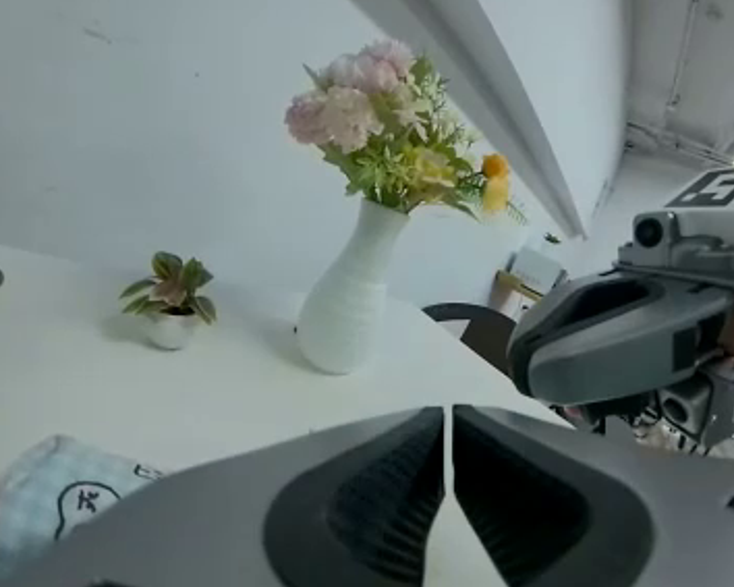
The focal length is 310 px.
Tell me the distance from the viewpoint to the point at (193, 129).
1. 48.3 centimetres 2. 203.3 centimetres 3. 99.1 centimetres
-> 1. 48.3 centimetres
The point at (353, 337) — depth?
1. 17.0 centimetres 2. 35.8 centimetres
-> 2. 35.8 centimetres
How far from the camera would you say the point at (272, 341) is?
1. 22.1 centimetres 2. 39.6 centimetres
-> 2. 39.6 centimetres
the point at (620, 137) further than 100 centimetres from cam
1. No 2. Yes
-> 2. Yes
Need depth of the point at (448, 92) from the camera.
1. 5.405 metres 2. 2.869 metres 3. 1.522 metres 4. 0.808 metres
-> 4. 0.808 metres
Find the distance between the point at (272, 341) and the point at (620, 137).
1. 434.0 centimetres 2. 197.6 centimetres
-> 1. 434.0 centimetres
